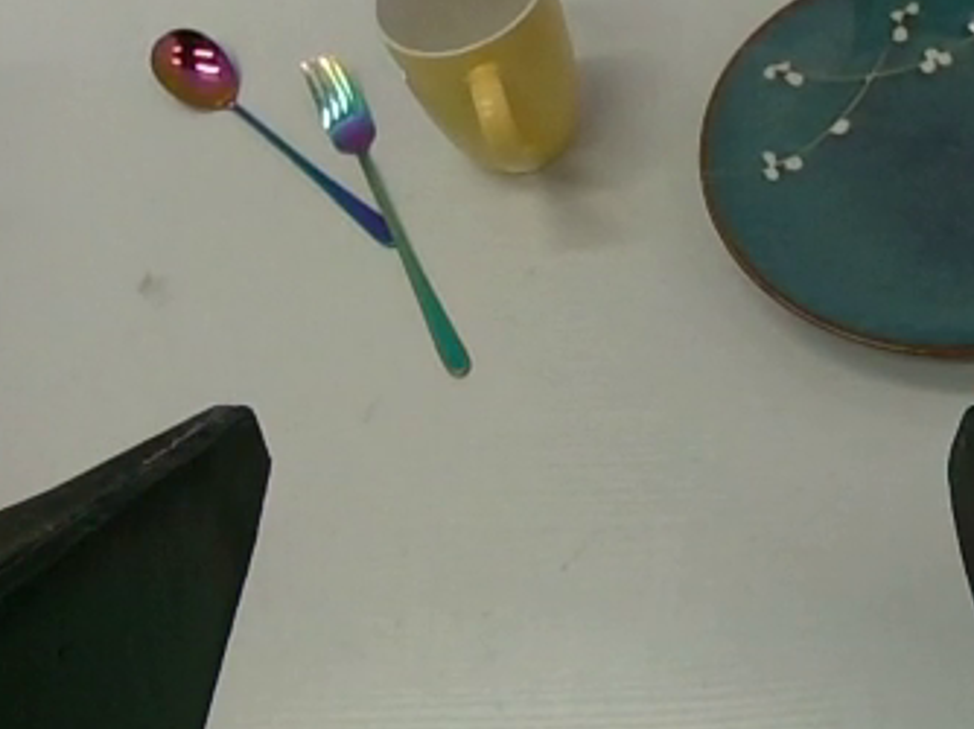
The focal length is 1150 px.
If this photo were flipped left to right, which half would the teal plate at (960,153) appear in, right or left?
A. left
B. right
A
Should someone push the iridescent fork at (383,211) rightward, as the camera sees it, to bring it within the gripper's reach?
A. no
B. yes
B
